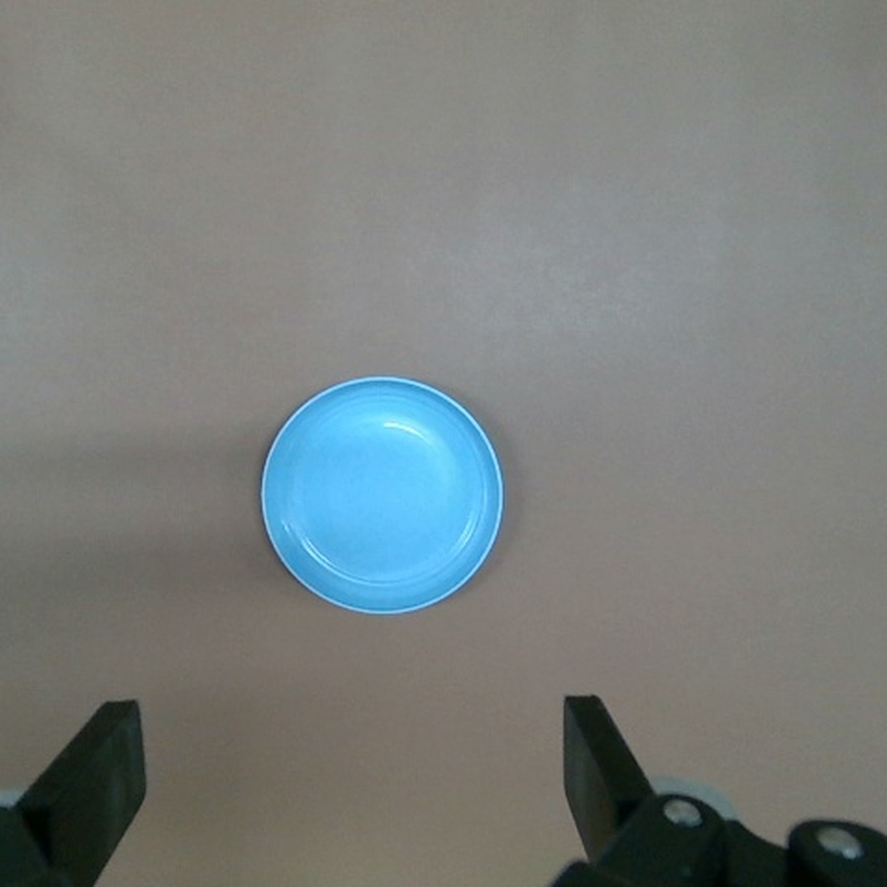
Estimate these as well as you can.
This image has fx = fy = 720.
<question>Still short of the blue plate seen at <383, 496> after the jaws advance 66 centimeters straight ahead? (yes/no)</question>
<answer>no</answer>
